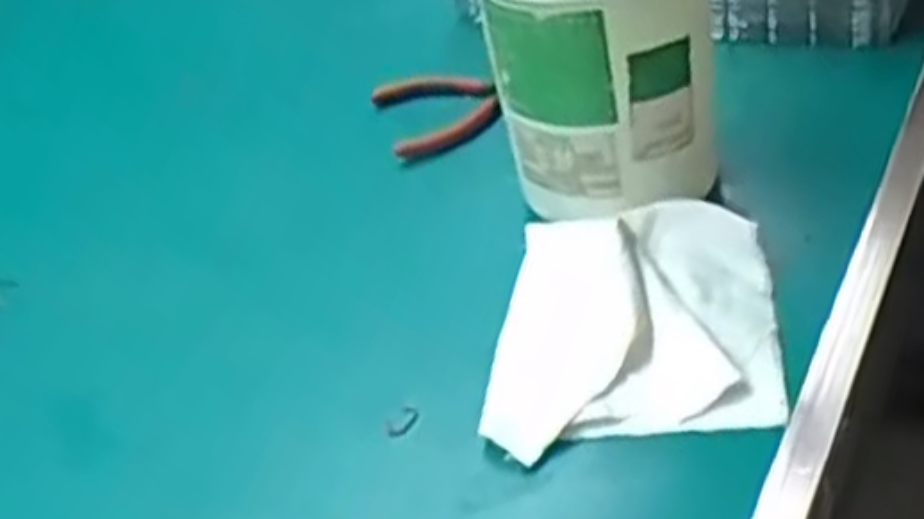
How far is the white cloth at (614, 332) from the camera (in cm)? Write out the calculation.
Edges: (481, 408), (790, 408)
Actual span ≈ 13.2 cm
Span in pixels = 790 - 481 = 309 px
Focal length ≈ 1180 px
Depth = focal length · actual span / span in pixels = 1180 · 13.2 / 309 = 50.4 cm
